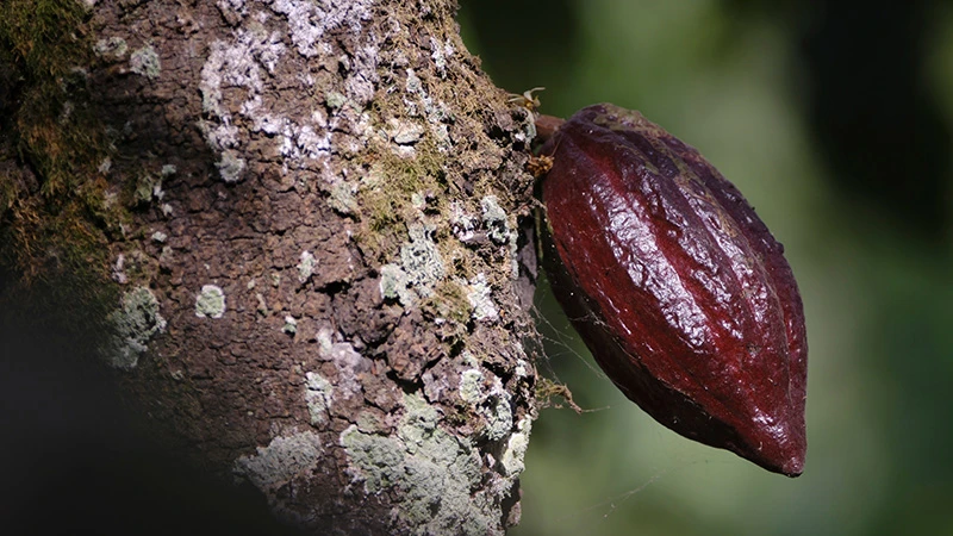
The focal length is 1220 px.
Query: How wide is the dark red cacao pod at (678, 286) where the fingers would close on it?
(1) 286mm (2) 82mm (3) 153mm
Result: 2
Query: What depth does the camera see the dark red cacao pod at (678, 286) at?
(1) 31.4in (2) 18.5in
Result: 2
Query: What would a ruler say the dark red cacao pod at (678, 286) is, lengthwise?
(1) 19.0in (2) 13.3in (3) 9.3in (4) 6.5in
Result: 4
